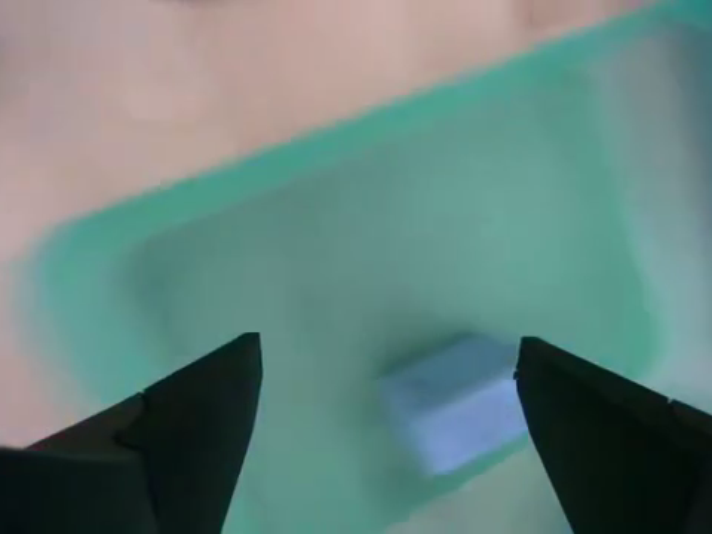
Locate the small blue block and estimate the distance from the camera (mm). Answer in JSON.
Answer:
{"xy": [453, 420], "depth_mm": 185}

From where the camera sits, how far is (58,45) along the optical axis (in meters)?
0.17

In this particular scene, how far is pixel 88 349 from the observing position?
0.18 metres

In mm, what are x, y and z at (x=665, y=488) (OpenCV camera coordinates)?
(41, 29, 64)

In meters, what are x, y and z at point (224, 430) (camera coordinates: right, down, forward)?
(-0.023, 0.029, 0.082)

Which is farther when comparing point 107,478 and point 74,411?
point 74,411

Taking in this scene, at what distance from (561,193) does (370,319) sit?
117mm

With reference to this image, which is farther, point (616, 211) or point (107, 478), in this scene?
point (616, 211)

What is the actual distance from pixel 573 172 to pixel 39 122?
0.771ft

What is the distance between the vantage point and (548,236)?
0.792 ft

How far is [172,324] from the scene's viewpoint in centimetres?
18.7

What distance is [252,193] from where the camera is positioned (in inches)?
7.63

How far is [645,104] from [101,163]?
26.4cm

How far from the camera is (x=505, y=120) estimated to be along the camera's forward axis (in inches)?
9.01

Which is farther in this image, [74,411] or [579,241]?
[579,241]

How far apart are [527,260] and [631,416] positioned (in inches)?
6.92

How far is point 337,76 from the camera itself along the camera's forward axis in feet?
0.66

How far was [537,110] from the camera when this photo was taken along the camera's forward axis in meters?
0.23
